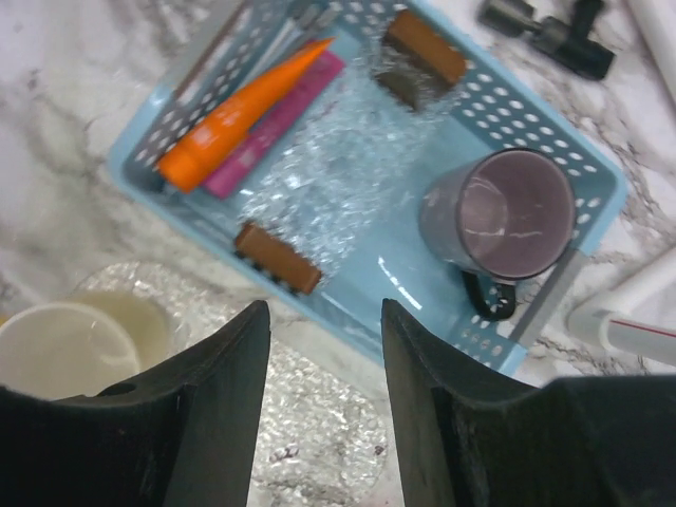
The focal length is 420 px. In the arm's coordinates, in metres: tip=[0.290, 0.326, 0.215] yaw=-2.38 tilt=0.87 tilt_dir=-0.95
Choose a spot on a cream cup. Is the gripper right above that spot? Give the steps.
Cream cup: pixel (63, 343)
Going straight down, the gripper lands at: (304, 286)
Offset right in the image ≈ -0.162 m
Offset up in the image ≈ -0.038 m
Image right, in the arm's axes = (cos(yaw), sin(yaw)) = (cos(-2.38), sin(-2.38)) = (-0.724, -0.690)
Image up, in the arm's axes = (-sin(yaw), cos(yaw)) = (0.690, -0.724)
Move = offset right * image right + offset up * image up = -0.162 * (-0.724, -0.690) + (-0.038) * (0.690, -0.724) = (0.091, 0.139) m
New position = tip + move = (0.290, 0.326) + (0.091, 0.139) = (0.381, 0.465) m
Length of the move = sqrt(0.091^2 + 0.139^2) = 0.166 m
Lined up (within 0.02 m)? 0.166 >= 0.02, so no
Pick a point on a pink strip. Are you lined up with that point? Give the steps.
Pink strip: pixel (283, 118)
Going straight down, the gripper lands at: (304, 286)
Offset right in the image ≈ -0.011 m
Offset up in the image ≈ 0.125 m
Image right, in the arm's axes = (cos(yaw), sin(yaw)) = (cos(-2.38), sin(-2.38)) = (-0.724, -0.690)
Image up, in the arm's axes = (-sin(yaw), cos(yaw)) = (0.690, -0.724)
Move = offset right * image right + offset up * image up = -0.011 * (-0.724, -0.690) + 0.125 * (0.690, -0.724) = (0.094, -0.083) m
New position = tip + move = (0.290, 0.326) + (0.094, -0.083) = (0.384, 0.243) m
Length of the move = sqrt(0.094^2 + (-0.083)^2) = 0.125 m
Lined up (within 0.02 m)? 0.125 >= 0.02, so no
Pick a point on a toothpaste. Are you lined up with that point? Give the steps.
Toothpaste: pixel (238, 114)
Going straight down, the gripper lands at: (304, 286)
Offset right in the image ≈ -0.042 m
Offset up in the image ≈ 0.116 m
Image right, in the arm's axes = (cos(yaw), sin(yaw)) = (cos(-2.38), sin(-2.38)) = (-0.724, -0.690)
Image up, in the arm's axes = (-sin(yaw), cos(yaw)) = (0.690, -0.724)
Move = offset right * image right + offset up * image up = -0.042 * (-0.724, -0.690) + 0.116 * (0.690, -0.724) = (0.110, -0.055) m
New position = tip + move = (0.290, 0.326) + (0.110, -0.055) = (0.400, 0.271) m
Length of the move = sqrt(0.110^2 + (-0.055)^2) = 0.123 m
Lined up (within 0.02 m)? 0.123 >= 0.02, so no
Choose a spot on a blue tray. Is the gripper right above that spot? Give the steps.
Blue tray: pixel (143, 169)
Going straight down, the gripper lands at: (304, 286)
Offset right in the image ≈ -0.104 m
Offset up in the image ≈ 0.078 m
Image right, in the arm's axes = (cos(yaw), sin(yaw)) = (cos(-2.38), sin(-2.38)) = (-0.724, -0.690)
Image up, in the arm's axes = (-sin(yaw), cos(yaw)) = (0.690, -0.724)
Move = offset right * image right + offset up * image up = -0.104 * (-0.724, -0.690) + 0.078 * (0.690, -0.724) = (0.129, 0.015) m
New position = tip + move = (0.290, 0.326) + (0.129, 0.015) = (0.419, 0.341) m
Length of the move = sqrt(0.129^2 + 0.015^2) = 0.130 m
Lined up (within 0.02 m)? 0.130 >= 0.02, so no
